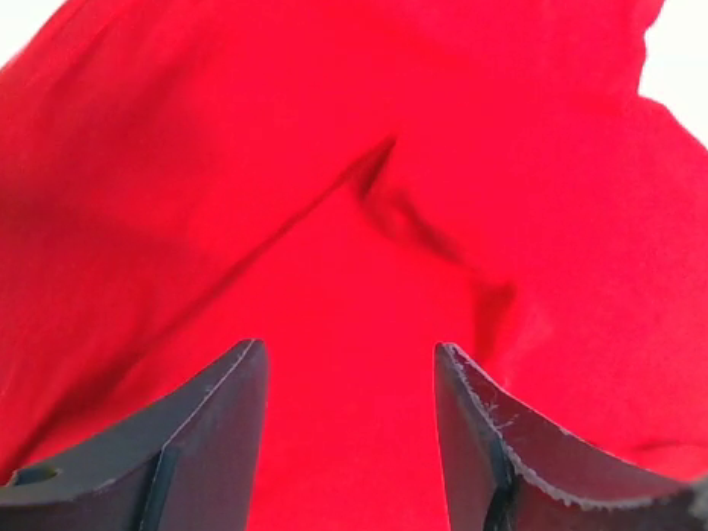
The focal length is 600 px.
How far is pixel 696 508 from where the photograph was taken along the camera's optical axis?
1.39 inches

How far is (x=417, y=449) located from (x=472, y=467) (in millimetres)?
220

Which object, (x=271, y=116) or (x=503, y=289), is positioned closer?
(x=271, y=116)

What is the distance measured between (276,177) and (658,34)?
23.7 centimetres

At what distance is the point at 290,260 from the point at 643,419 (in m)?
0.33

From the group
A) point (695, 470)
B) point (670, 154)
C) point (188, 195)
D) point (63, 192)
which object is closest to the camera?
point (63, 192)

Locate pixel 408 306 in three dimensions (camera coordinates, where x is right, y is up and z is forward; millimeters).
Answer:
(25, -19, 272)

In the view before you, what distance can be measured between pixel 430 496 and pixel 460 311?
0.11 metres

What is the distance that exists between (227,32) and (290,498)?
197mm

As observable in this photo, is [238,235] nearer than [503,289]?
Yes

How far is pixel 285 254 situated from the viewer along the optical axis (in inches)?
9.08

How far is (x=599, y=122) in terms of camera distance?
12.02 inches

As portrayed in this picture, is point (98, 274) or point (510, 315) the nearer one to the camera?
point (98, 274)

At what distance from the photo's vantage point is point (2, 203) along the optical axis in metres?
0.18

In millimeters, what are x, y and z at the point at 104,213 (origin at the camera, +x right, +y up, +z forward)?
(-79, 17, 192)

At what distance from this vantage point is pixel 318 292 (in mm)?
244

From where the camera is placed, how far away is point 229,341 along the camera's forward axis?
229mm

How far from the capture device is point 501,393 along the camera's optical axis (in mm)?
107

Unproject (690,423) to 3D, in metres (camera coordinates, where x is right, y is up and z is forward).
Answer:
(0.281, -0.132, 0.481)

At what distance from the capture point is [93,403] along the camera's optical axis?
20.8 centimetres

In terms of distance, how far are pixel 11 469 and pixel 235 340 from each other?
0.08 meters

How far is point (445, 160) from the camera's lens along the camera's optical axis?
0.847 ft

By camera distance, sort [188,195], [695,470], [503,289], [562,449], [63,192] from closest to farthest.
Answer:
[562,449], [63,192], [188,195], [503,289], [695,470]
